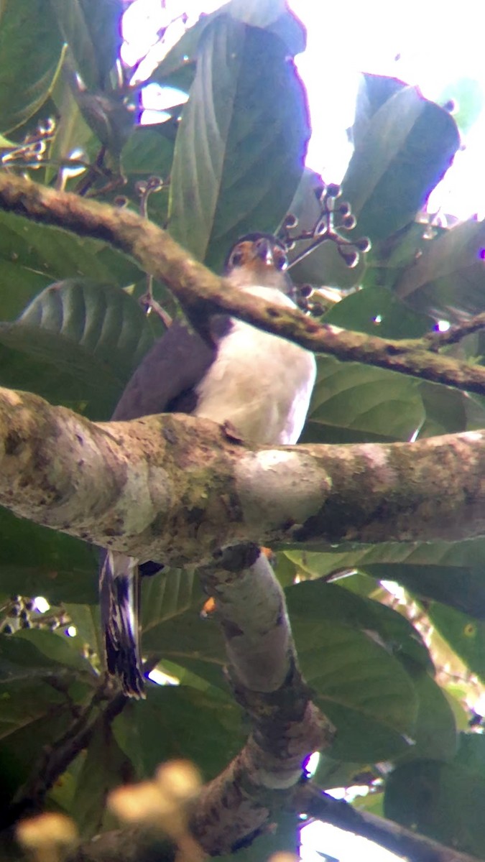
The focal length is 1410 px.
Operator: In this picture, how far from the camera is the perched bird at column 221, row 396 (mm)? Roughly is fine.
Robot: Looks like 1079 mm.
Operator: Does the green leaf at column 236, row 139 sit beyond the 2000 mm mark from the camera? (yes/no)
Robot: no
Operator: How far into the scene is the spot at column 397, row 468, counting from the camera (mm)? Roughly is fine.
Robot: The camera is 800 mm from the spot at column 397, row 468.
